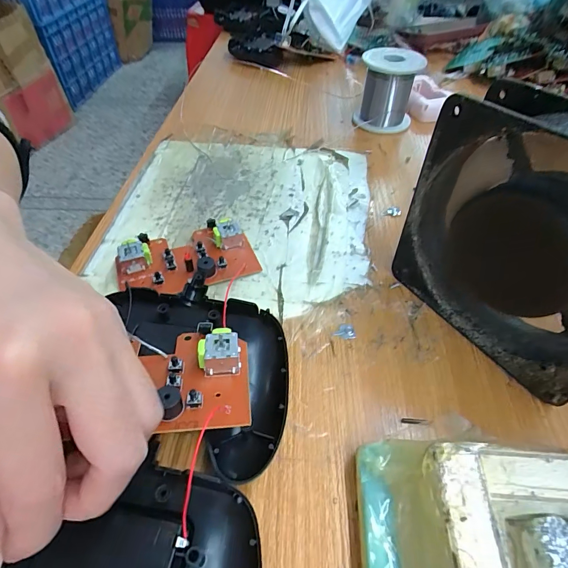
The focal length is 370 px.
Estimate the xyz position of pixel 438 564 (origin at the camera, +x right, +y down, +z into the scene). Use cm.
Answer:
(5.1, 9.3, 12.2)

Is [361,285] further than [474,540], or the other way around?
[361,285]

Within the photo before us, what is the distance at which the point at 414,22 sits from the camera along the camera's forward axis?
625 millimetres

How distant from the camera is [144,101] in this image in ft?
6.953

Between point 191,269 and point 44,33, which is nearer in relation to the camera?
point 191,269

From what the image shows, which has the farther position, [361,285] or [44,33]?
[44,33]

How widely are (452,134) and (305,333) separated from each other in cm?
13.1

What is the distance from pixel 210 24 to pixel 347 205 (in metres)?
1.395

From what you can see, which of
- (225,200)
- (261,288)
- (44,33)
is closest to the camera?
(261,288)

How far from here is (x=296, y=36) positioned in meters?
0.574

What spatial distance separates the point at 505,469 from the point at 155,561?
5.29 inches

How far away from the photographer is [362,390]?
0.201 meters

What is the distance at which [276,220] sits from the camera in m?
0.292

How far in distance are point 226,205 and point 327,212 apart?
0.083 metres

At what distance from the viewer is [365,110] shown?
40.8 centimetres

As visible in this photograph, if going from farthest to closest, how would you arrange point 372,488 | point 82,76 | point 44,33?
point 82,76, point 44,33, point 372,488

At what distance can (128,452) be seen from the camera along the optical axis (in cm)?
12.1

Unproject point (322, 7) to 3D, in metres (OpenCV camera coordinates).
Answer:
(0.052, -0.370, 0.495)

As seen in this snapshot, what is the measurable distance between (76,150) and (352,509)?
213.3 cm

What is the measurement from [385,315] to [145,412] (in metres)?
0.154

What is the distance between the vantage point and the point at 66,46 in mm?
1917

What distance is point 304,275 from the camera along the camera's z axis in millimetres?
252

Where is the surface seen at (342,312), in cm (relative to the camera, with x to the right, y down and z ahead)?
(3.7, 1.8, 23.4)
